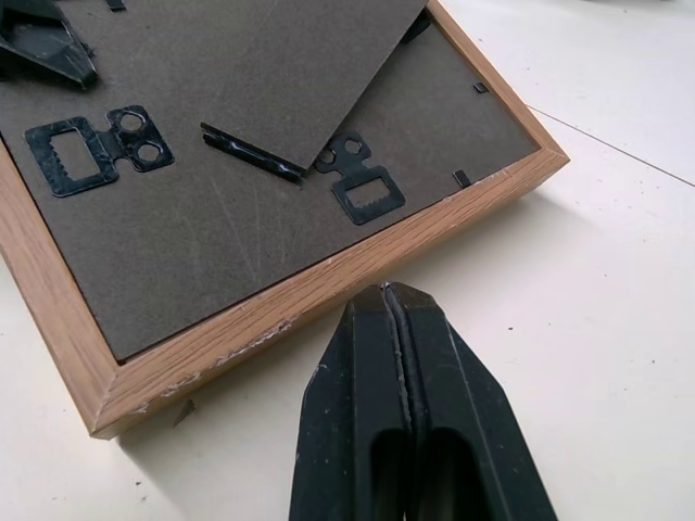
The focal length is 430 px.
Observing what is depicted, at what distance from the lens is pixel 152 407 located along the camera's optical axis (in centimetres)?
8.7

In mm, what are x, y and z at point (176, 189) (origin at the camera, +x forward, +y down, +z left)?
(111, -18, 44)

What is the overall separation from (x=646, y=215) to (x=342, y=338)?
0.557 ft

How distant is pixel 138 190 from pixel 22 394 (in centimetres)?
5.9

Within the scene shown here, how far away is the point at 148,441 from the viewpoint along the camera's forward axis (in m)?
0.10

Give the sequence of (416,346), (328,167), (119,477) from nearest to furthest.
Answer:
(416,346)
(119,477)
(328,167)

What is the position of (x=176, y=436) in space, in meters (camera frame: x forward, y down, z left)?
(0.103, 0.043, 0.041)

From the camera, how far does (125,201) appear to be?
106 millimetres

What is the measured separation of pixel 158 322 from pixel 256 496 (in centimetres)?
4.5

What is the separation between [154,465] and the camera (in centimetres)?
9.8

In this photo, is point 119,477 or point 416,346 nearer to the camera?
point 416,346

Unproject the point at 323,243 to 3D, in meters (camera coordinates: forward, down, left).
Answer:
(0.114, -0.004, 0.006)

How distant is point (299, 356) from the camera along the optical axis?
11.6cm

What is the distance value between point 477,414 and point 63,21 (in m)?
0.16

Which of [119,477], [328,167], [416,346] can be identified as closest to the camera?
[416,346]

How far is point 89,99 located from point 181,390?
3.38 inches

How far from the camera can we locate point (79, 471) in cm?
9.5

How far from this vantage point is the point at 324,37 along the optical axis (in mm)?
146

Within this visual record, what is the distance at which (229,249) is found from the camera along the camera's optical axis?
107 mm

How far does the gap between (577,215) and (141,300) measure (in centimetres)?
16.8

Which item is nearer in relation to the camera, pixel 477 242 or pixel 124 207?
pixel 124 207

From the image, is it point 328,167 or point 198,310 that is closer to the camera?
point 198,310

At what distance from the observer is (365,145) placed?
0.440ft
